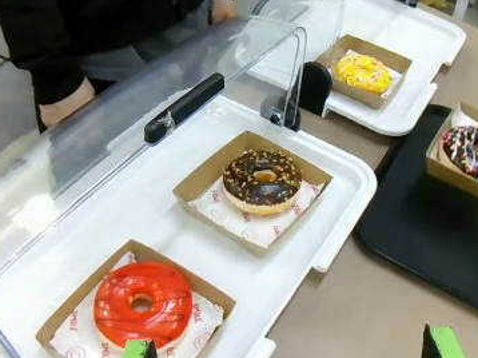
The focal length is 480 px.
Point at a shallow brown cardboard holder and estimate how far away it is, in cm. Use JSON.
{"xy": [203, 176], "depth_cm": 55.9}
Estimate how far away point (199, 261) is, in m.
0.505
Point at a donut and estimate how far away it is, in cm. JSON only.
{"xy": [156, 286], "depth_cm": 44.3}
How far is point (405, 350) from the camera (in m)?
0.466
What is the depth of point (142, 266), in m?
0.457
